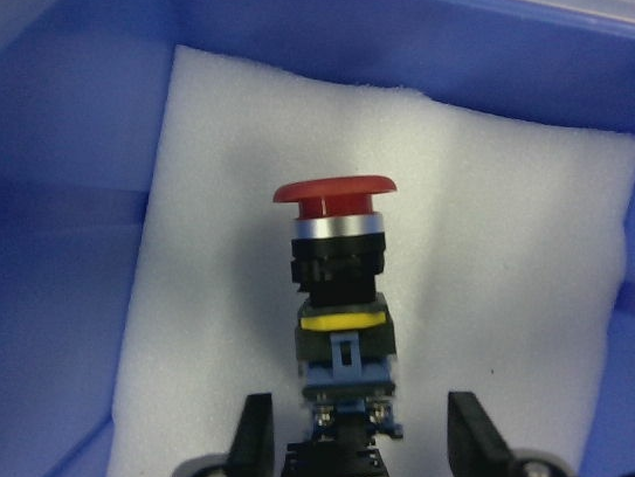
(1) Depth to the red button at [335, 253], please.
[1] 15.7 cm [2] 10.5 cm [3] 23.5 cm
Solution: [1] 15.7 cm
(2) distance from the spot at pixel [359, 374] to the red button at [335, 253]?
[1] 3.7 cm [2] 2.1 cm
Solution: [1] 3.7 cm
(3) distance the spot at pixel [581, 116] and the spot at pixel [183, 11]
[1] 15.1 cm [2] 25.0 cm
Solution: [1] 15.1 cm
(4) Which of the spot at pixel [461, 135] and the spot at pixel [116, 118] is at the greater distance from the camera?
[1] the spot at pixel [461, 135] [2] the spot at pixel [116, 118]
Solution: [1] the spot at pixel [461, 135]
(5) Checking: how far is the spot at pixel [581, 116] from my camera right now?
[1] 10.5 cm [2] 20.4 cm [3] 39.8 cm
Solution: [2] 20.4 cm
(6) Range to the spot at pixel [359, 374]?
[1] 16.0 cm [2] 9.6 cm
Solution: [1] 16.0 cm
